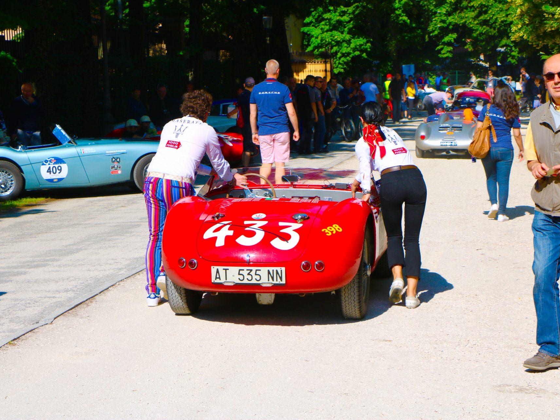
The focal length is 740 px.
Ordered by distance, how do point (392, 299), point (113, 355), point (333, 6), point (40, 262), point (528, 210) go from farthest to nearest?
point (333, 6)
point (528, 210)
point (40, 262)
point (392, 299)
point (113, 355)

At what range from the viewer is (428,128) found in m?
18.1

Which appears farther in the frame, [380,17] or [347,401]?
[380,17]

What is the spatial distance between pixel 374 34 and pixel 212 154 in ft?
140

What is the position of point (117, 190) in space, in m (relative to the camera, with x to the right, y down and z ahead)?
(-3.11, -0.37, 14.13)

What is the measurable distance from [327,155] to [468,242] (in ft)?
34.1

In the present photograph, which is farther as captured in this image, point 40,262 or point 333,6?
point 333,6

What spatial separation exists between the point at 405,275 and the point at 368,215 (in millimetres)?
650

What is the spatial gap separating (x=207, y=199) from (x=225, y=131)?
11086 millimetres

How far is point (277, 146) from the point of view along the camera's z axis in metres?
11.0

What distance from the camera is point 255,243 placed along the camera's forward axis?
531 centimetres

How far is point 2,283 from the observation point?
7006 mm

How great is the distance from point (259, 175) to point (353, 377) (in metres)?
2.48

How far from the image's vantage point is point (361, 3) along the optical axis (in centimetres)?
4148

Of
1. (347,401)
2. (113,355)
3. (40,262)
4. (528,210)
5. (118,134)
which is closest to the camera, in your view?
(347,401)

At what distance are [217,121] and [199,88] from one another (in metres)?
11.4

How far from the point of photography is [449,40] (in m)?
57.9

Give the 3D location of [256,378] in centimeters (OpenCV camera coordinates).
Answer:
(-14, 101, 442)

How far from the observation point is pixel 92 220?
10.7 metres

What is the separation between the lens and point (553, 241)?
442cm

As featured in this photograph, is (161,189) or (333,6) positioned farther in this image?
(333,6)

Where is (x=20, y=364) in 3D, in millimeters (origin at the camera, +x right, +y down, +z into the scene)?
(-1676, 996, 4772)

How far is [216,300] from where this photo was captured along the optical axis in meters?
6.34
